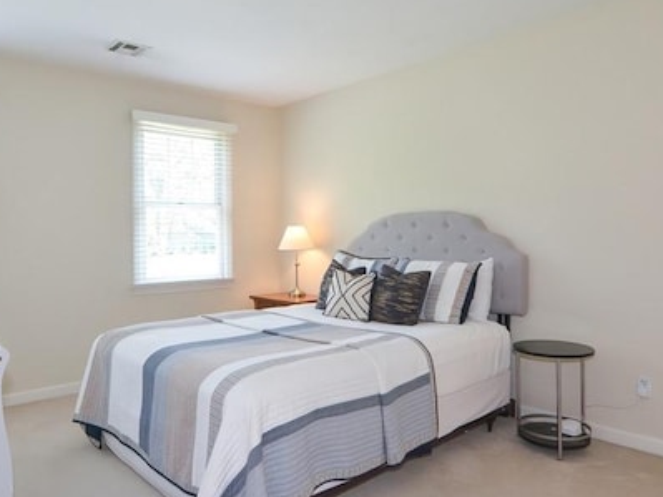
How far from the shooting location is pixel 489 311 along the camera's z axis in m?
3.53

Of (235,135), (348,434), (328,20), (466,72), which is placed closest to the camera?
(348,434)

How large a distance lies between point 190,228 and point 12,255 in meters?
1.48

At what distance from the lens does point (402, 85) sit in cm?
424

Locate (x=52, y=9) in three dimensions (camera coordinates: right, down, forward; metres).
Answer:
(-1.58, -1.35, 2.87)

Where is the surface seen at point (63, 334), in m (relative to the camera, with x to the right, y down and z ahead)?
(-2.06, 0.66, 3.94)

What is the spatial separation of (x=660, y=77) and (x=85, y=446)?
380 centimetres

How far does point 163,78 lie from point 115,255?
4.90ft

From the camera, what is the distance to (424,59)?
402cm

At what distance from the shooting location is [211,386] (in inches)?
82.3

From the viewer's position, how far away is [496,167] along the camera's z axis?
145 inches

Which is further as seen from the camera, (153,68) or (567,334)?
(153,68)

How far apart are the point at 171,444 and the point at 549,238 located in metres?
2.55

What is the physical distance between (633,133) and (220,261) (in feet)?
11.2

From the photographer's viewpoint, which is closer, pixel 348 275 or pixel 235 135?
pixel 348 275

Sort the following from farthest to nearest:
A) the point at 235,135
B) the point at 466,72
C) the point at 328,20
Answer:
the point at 235,135 → the point at 466,72 → the point at 328,20

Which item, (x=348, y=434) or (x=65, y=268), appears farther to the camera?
(x=65, y=268)

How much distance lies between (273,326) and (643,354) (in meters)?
2.07

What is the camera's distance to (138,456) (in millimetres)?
2566

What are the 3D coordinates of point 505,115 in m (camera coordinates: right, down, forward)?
(1.16, -0.89, 3.63)

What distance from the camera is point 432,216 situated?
394 cm

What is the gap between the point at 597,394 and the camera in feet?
10.7

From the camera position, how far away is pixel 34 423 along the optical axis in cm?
333
